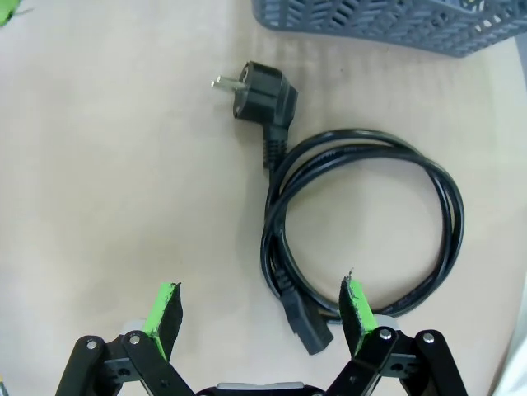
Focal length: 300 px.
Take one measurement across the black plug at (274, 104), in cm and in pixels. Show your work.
Real span ≈ 3.5 cm
Edges: (250, 121), (296, 90)
Span in the image = √((296 − 250)² + (121 − 90)²) = 55 px
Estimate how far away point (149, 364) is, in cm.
8.6
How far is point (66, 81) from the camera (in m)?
0.189
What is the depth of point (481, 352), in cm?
22.5
